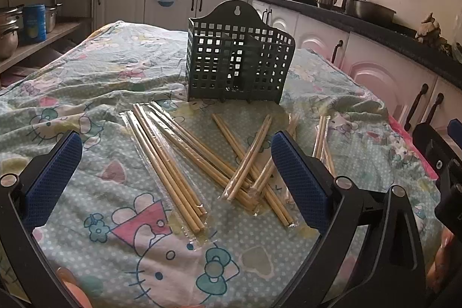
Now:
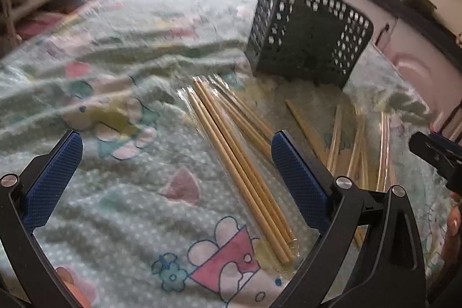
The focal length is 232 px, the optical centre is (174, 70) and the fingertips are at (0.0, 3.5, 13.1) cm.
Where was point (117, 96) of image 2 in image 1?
[73, 116]
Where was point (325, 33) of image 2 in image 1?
[252, 58]
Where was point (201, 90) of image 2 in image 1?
[137, 111]
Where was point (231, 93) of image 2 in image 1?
[162, 113]
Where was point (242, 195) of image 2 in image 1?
[160, 179]
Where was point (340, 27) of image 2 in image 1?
[267, 50]
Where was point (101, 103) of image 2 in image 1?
[61, 120]
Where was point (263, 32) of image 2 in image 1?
[191, 64]
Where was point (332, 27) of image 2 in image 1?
[258, 51]
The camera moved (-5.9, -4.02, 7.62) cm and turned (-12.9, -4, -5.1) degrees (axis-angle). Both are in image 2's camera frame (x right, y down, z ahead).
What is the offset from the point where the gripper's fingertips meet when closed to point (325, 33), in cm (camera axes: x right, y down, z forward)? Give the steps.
In image 1: (252, 58)
Lens distortion: too large to triangulate
Estimated depth ≈ 25.6 cm
Right of the camera ≈ 19.9 cm
Down from the camera ≈ -4.8 cm
From the fingertips = (right, down, depth) - fingertips = (19.9, -4.8, 25.6) - (0.0, 3.5, 13.1) = (19.9, -8.3, 12.5) cm
Between the fingers? no
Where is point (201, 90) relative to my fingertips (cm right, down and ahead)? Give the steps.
In image 1: (137, 111)
Lens distortion: small
Without the rotation = (137, 111) rotated by (12.9, 4, 5.1) degrees = (153, 56)
Shift in x = 153 - 201 = -48 px
Pixels from centre = 153 - 174 = -21 px
Depth = (focal length × move right - pixels from centre × move ahead) / shift = (232 × (-5.9) - (-21) × 7.62) / (-48) = (-1368.8 - (-160.02)) / (-48) = -1208.78 / (-48) = 25.2 cm
Right of the camera = (x - centre x) × depth / focal length = (201 - 174) × 25.2 / 232 = 2.9 cm
Down from the camera = (y - centre y) × depth / focal length = (90 - 70) × 25.2 / 232 = 2.2 cm
From the fingertips = (right, down, depth) - fingertips = (2.9, 2.2, 25.2) - (0.0, 3.5, 13.1) = (2.9, -1.3, 12.1) cm
Between the fingers? no
